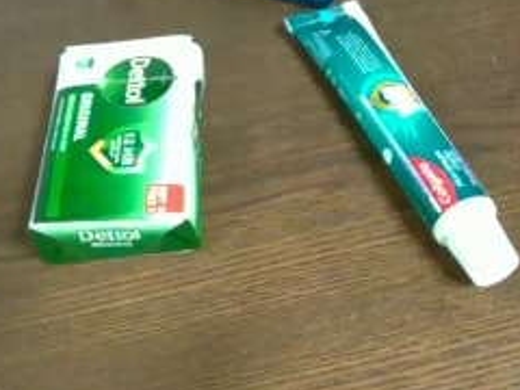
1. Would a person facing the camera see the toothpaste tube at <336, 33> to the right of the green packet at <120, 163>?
no
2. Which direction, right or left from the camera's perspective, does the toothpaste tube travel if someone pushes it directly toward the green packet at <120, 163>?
left
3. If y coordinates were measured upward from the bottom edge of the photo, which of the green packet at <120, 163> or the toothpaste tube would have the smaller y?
the green packet
